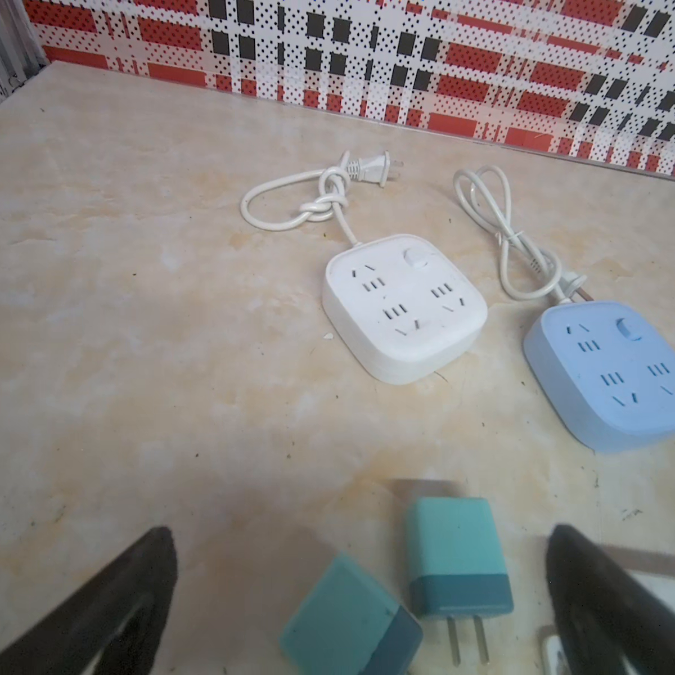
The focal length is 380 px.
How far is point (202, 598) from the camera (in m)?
0.169
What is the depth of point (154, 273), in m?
0.272
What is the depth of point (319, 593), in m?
0.156
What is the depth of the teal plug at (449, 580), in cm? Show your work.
True size ≈ 4.4 cm
Edges: (410, 583), (507, 576)
Size in the image = √((507 − 410)² + (583 − 576)²) = 97 px
Distance from the camera = focal length × true size ÷ size in the image = 380 × 4.4 ÷ 97 = 17.2 cm
